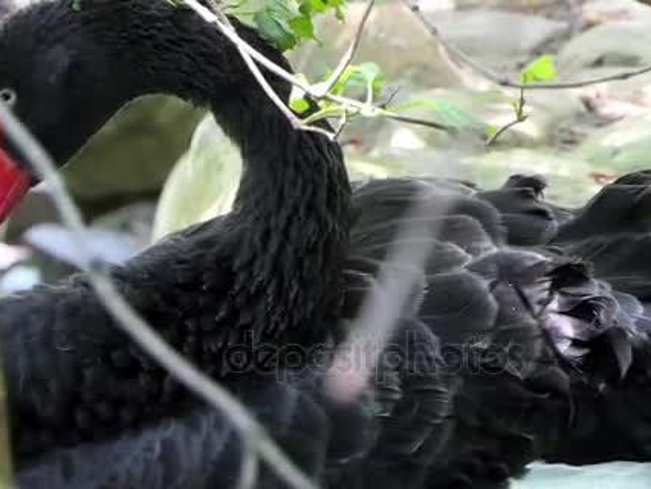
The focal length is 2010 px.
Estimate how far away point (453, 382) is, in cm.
158.4
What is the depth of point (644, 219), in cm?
175.3
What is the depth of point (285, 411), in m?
1.552
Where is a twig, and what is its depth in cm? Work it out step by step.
Pixel: (511, 123)
Endpoints: (489, 145), (524, 89)
Apparent size = √((524 - 489)² + (145 - 89)²) = 66 px
Real size ≈ 4.5 cm
Distance from the camera = focal length · real size / apparent size = 2010 · 4.5 / 66 = 137.0 cm
